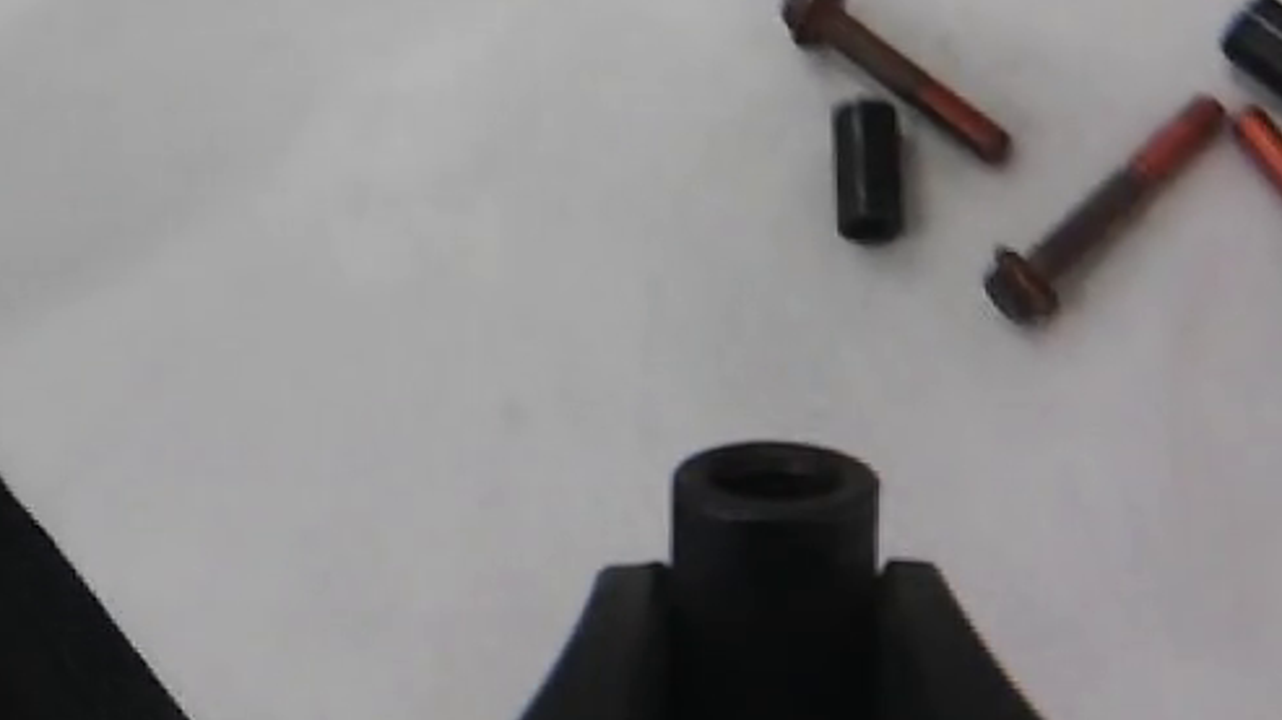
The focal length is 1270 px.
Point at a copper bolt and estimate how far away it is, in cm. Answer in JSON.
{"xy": [1020, 282], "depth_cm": 30.4}
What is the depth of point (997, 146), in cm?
32.9
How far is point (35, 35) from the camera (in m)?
0.45
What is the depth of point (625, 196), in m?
0.36
